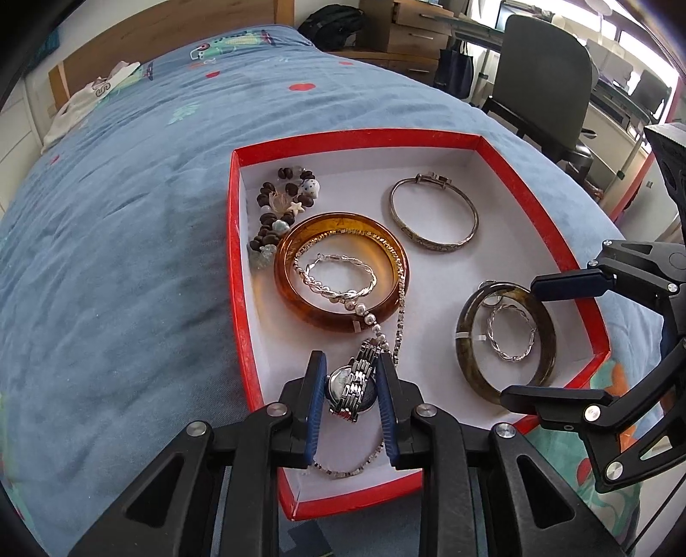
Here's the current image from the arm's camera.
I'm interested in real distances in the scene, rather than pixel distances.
Pixel (397, 315) and pixel (176, 250) are 0.142m apart.
distance from pixel (507, 302) to pixel (475, 170) is roughly 0.125m
Between pixel (299, 462) and pixel (294, 170), the distance is 0.176m.
The range from the camera to pixel (294, 170) is 0.173m.
The z-distance from the camera to pixel (397, 315) is 0.140m.
The photo places pixel (507, 302) at a depth of 0.149m.
In camera coordinates, pixel (176, 250) has a depth of 0.143m.
